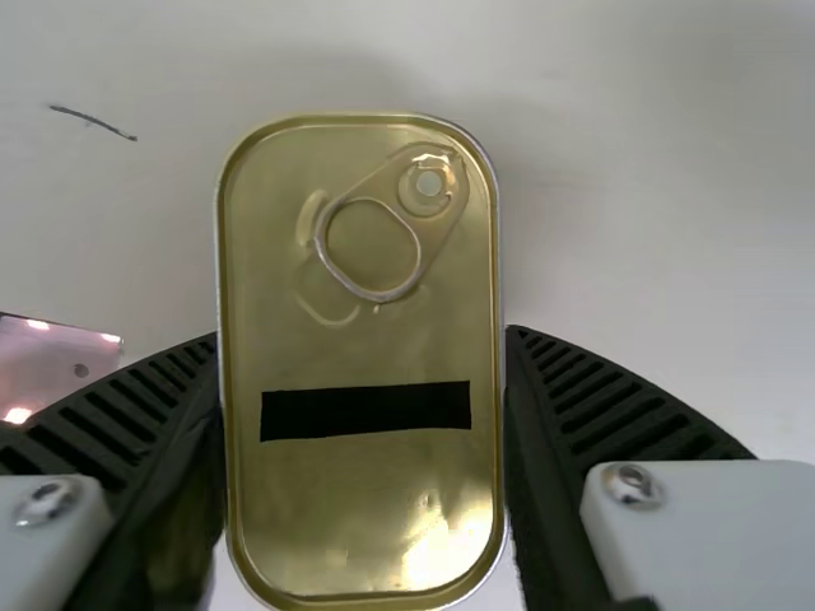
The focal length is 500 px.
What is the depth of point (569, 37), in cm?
15.3
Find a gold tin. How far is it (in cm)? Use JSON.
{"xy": [363, 489], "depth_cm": 9.9}
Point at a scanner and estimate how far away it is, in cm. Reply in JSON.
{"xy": [59, 360], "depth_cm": 13.4}
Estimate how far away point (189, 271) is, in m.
0.14
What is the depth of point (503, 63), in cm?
15.0
